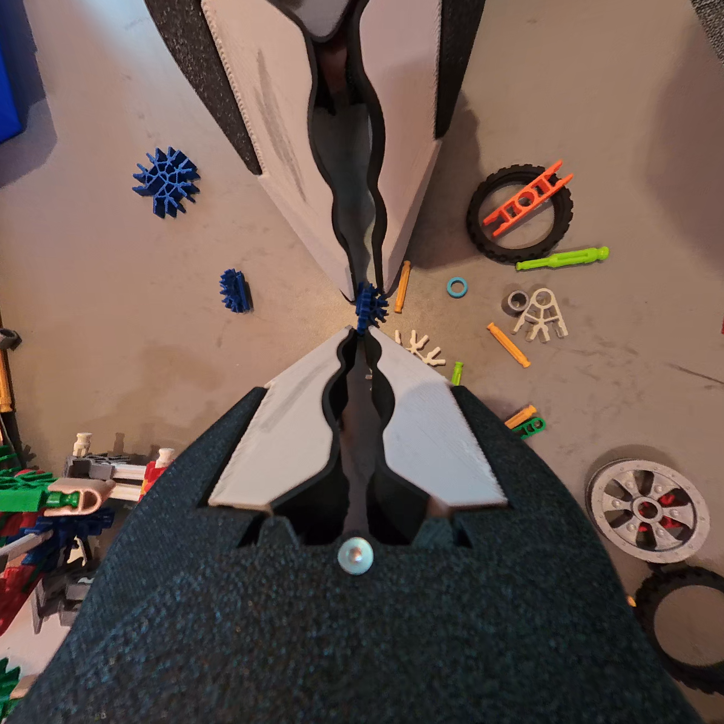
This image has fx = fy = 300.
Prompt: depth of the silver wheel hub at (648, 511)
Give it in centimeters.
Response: 12.6 centimeters.

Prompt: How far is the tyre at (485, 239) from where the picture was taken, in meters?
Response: 0.141 meters.

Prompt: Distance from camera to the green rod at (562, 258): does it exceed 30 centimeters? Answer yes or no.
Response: No.

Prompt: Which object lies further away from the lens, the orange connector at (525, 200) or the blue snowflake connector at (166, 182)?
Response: The blue snowflake connector.

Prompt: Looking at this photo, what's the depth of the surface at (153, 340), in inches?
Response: 6.8 inches.

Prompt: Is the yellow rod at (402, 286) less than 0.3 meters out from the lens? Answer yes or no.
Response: Yes.

